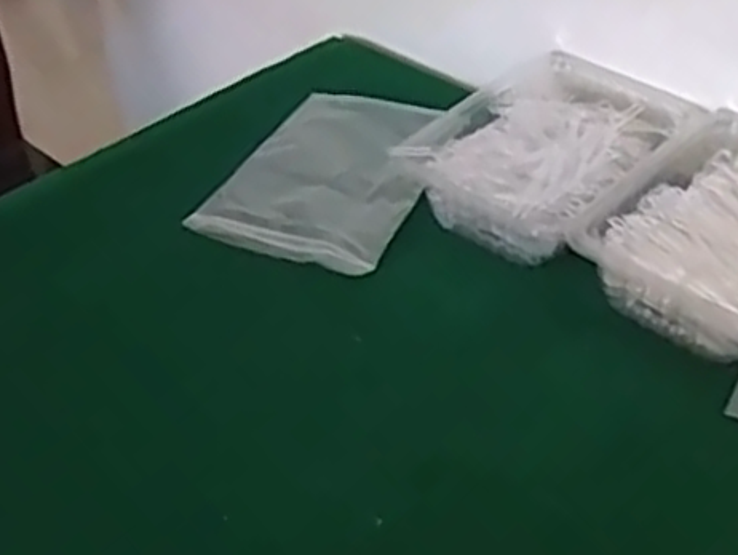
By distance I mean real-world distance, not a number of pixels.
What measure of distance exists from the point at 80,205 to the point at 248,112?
0.557 feet

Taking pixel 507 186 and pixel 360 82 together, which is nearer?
pixel 507 186

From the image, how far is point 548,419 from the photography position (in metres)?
0.533

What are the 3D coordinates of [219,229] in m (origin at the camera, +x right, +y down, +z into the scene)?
(-0.095, -0.030, 0.646)

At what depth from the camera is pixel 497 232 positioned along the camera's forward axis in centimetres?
61.8

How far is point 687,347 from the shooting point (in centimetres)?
57.1

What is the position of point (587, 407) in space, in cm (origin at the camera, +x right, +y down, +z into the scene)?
(11.4, 6.8, 54.1)

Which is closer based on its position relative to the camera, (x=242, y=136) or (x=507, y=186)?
(x=507, y=186)

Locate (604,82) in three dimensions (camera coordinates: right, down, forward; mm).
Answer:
(163, -135, 708)

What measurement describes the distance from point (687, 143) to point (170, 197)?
32.9 centimetres

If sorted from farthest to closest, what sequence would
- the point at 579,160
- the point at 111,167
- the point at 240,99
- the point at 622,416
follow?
the point at 240,99 → the point at 111,167 → the point at 579,160 → the point at 622,416

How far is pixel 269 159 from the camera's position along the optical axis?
0.717m

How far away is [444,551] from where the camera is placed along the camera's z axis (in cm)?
47.2

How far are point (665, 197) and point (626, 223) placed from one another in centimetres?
3.4

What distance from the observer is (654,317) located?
1.919 ft

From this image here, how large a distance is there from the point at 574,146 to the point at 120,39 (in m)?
0.620

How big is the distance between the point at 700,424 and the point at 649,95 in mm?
261

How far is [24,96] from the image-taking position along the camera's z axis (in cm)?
269.5

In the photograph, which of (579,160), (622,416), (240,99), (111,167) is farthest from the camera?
(240,99)

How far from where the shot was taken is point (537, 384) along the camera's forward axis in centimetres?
55.3

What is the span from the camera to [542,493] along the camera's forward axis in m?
0.496

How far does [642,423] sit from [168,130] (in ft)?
1.308

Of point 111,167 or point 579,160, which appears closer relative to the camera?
point 579,160
